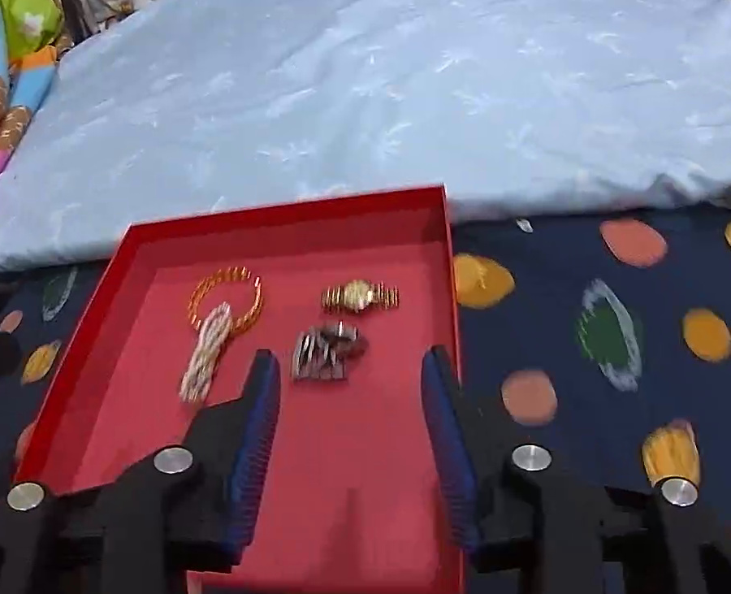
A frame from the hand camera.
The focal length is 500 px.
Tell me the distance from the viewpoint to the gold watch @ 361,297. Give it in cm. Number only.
31.9

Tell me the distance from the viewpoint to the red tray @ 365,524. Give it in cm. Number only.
23.6

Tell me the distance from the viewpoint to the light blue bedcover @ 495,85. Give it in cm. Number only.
41.7

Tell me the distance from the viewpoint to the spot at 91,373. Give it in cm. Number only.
30.3

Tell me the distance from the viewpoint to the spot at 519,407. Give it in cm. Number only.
26.0

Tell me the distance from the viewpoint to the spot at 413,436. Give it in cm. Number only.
26.2

